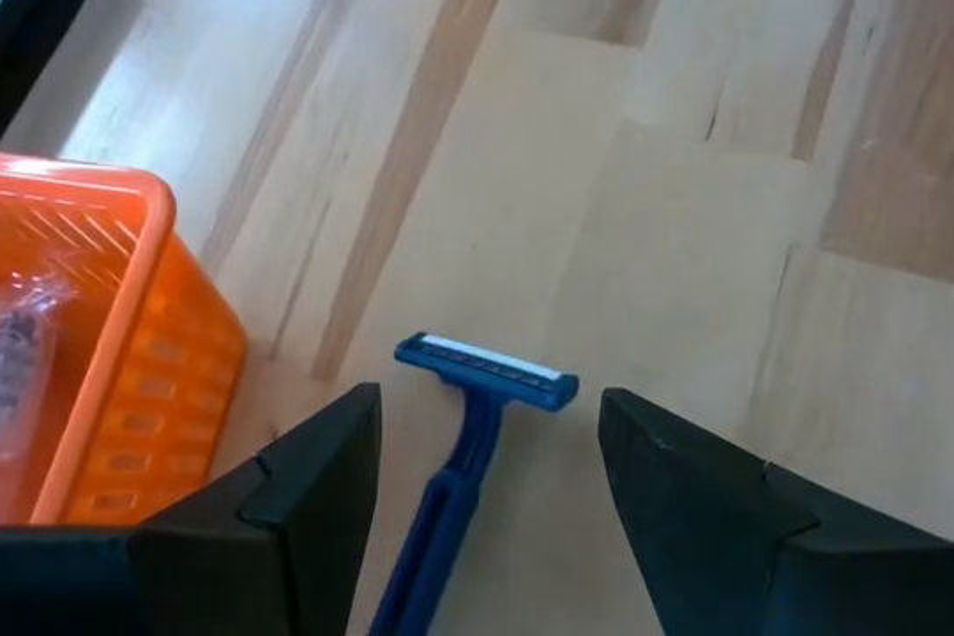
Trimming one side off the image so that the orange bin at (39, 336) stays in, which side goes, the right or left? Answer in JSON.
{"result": "right"}

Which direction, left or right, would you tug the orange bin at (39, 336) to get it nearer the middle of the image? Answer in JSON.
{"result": "right"}

